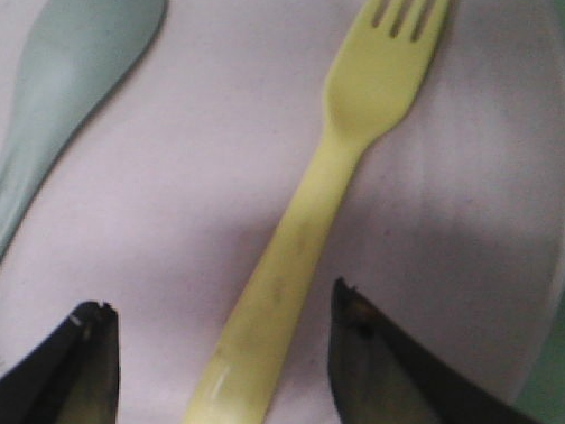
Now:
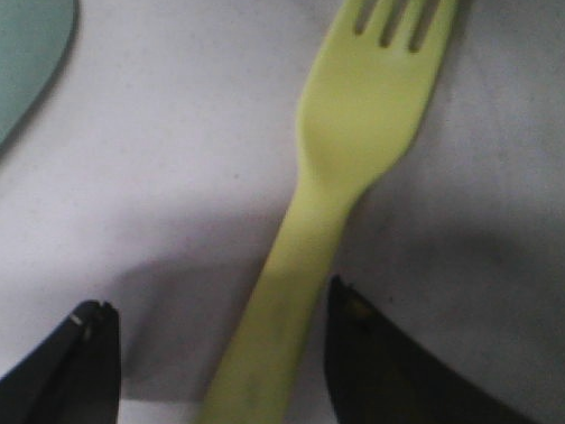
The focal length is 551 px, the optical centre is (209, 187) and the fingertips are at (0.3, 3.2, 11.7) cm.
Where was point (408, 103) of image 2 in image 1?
[408, 78]
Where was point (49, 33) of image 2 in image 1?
[146, 16]
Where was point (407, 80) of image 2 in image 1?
[408, 61]
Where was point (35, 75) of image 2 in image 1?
[134, 46]
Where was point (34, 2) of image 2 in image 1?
out of view
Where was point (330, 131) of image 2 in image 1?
[348, 96]
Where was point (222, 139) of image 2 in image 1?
[266, 103]
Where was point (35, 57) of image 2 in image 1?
[135, 33]
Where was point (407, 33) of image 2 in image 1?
[410, 28]
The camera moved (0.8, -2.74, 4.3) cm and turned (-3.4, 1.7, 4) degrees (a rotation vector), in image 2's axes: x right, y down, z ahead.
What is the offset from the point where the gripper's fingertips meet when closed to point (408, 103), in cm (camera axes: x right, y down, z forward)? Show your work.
In image 1: (408, 78)
Lens distortion: small
Without the rotation = (408, 78) rotated by (3.4, -1.7, -4) degrees = (383, 32)
Parallax in y = 32 - 103 = -71 px
Pixels from centre = 32 - 187 = -155 px
Depth = (focal length * move down - pixels from centre * move ahead) / parallax = (551 * (-2.74) - (-155) * 4.3) / (-71) = (-1509.74 - (-666.5)) / (-71) = -843.24 / (-71) = 11.9 cm
Right of the camera = (x - centre x) * depth / focal length = (408 - 209) * 11.9 / 551 = 4.3 cm
Down from the camera = (y - centre y) * depth / focal length = (103 - 187) * 11.9 / 551 = -1.8 cm
From the fingertips = (right, down, depth) - fingertips = (4.3, -1.8, 11.9) - (0.3, 3.2, 11.7) = (4.0, -5.0, 0.2) cm
Between the fingers? no
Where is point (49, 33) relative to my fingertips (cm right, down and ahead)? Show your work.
In image 1: (146, 16)
Lens distortion: small
Without the rotation = (146, 16) rotated by (3.4, -1.7, -4) degrees = (115, -16)
Parallax in x = 115 - 49 = 66 px
Pixels from centre = 115 - 209 = -94 px
Depth = (focal length * move right - pixels from centre * move ahead) / parallax = (551 * 0.8 - (-94) * 4.3) / 66 = (440.8 - (-404.2)) / 66 = 845 / 66 = 12.8 cm
Right of the camera = (x - centre x) * depth / focal length = (49 - 209) * 12.8 / 551 = -3.7 cm
Down from the camera = (y - centre y) * depth / focal length = (33 - 187) * 12.8 / 551 = -3.6 cm
From the fingertips = (right, down, depth) - fingertips = (-3.7, -3.6, 12.8) - (0.3, 3.2, 11.7) = (-4.0, -6.8, 1.1) cm
Between the fingers? no
